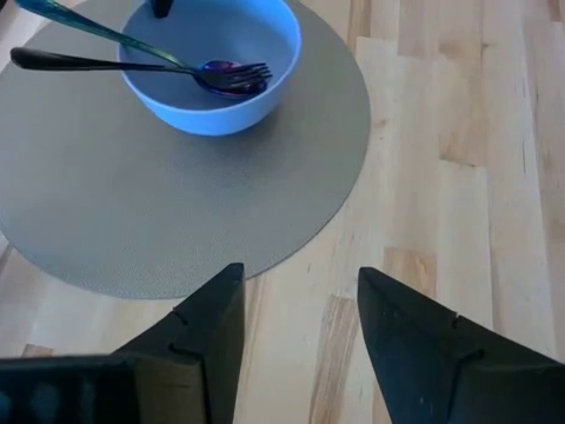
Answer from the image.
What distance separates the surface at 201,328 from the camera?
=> 0.068 m
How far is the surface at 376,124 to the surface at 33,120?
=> 0.332 m
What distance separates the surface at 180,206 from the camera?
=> 0.330 m
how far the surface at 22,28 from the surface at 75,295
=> 0.316 m
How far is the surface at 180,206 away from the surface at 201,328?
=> 0.274 m
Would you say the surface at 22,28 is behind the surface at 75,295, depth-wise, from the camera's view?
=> yep
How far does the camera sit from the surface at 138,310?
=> 0.295 m
